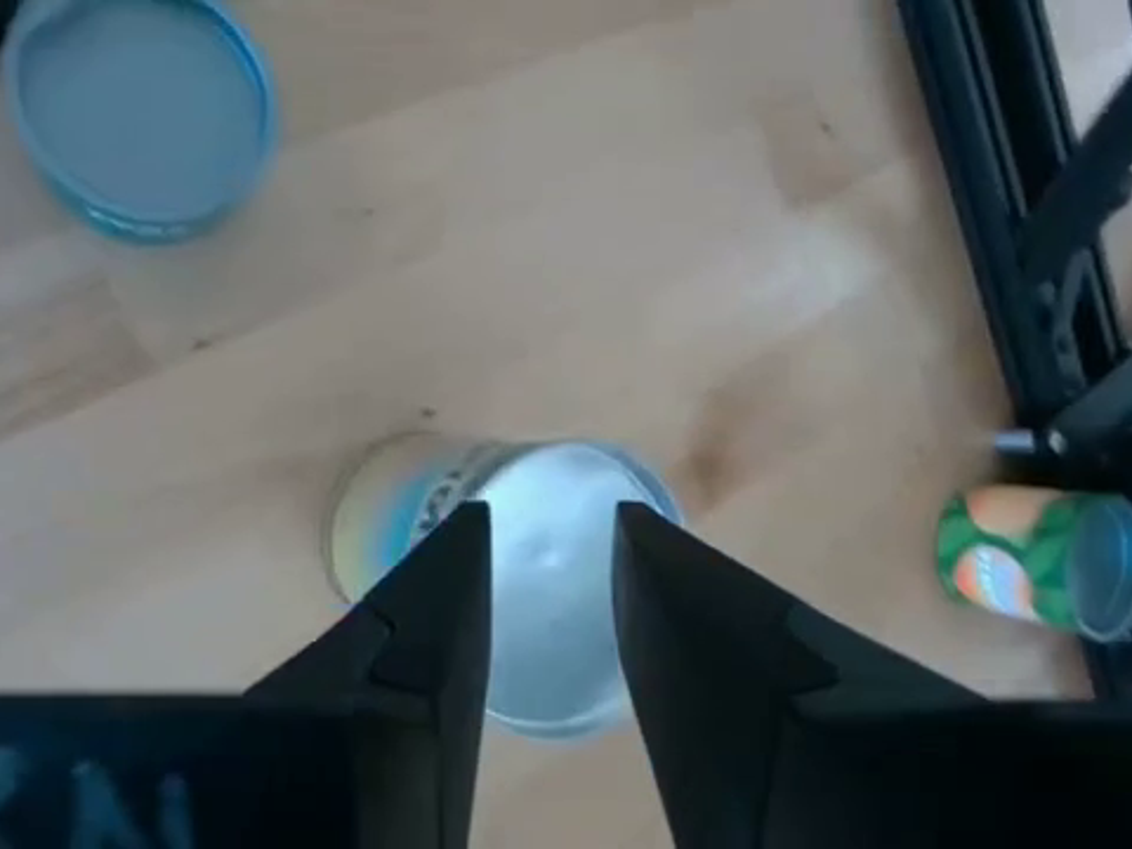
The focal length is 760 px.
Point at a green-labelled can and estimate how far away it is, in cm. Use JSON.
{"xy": [1045, 555], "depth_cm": 33.1}
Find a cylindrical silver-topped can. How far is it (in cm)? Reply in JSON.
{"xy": [553, 484], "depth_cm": 16.8}
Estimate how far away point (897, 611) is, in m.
0.360
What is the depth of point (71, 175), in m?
0.189
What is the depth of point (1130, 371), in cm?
39.5
